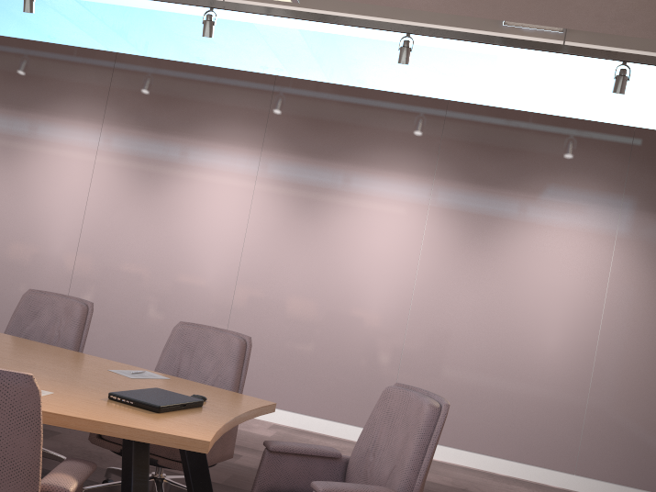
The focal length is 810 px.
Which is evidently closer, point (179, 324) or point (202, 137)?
point (179, 324)

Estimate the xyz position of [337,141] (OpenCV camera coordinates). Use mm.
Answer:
(80, -921, 7195)

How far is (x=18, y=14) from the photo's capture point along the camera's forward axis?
811 centimetres

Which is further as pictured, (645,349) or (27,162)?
(27,162)

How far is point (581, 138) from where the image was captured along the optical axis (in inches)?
271

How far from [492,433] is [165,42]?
15.5 ft

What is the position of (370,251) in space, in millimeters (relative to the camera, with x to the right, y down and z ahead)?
(366, 43, 7084)

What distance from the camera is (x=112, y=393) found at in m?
2.96

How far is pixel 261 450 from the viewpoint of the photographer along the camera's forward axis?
19.6 feet

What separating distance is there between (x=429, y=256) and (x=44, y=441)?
3.47 meters

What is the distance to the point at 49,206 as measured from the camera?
24.8 ft

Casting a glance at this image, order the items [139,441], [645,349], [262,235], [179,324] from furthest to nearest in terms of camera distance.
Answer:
[262,235], [645,349], [179,324], [139,441]

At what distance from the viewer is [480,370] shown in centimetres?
688

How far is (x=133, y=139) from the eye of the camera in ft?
24.6

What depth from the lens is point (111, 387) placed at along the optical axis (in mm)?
3198

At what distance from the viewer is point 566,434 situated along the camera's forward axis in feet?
22.1

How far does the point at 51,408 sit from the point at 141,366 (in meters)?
4.78

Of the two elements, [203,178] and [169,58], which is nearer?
[203,178]

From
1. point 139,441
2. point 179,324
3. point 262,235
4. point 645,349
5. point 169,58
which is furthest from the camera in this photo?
point 169,58

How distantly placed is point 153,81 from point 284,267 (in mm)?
2135

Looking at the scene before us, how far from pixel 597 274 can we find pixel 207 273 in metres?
3.35

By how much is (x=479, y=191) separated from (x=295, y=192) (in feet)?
5.24

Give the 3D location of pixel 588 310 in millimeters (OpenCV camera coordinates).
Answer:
(2152, 534, 6780)
